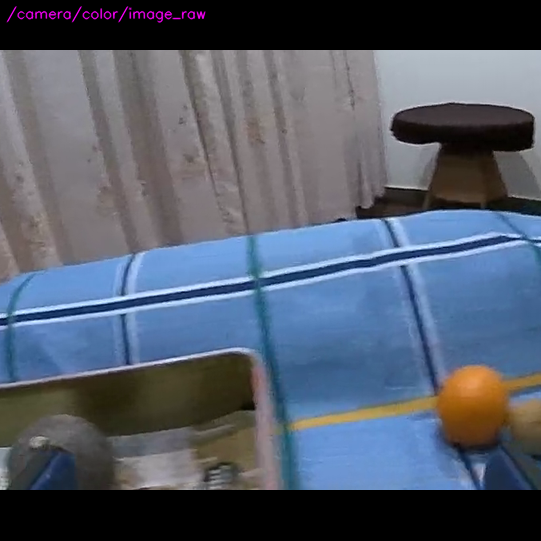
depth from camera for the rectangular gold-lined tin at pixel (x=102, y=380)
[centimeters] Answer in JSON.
{"result_cm": 22.0}
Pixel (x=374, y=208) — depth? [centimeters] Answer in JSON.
{"result_cm": 235.4}
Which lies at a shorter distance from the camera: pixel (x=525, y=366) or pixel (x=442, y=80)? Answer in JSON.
{"result": "pixel (x=525, y=366)"}
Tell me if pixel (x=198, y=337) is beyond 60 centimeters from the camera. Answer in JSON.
{"result": false}
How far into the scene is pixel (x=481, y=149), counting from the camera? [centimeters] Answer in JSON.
{"result_cm": 176.4}
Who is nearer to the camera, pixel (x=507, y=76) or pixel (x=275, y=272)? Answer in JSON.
{"result": "pixel (x=275, y=272)"}
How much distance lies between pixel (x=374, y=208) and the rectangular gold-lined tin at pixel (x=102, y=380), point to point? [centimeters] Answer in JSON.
{"result_cm": 224.2}
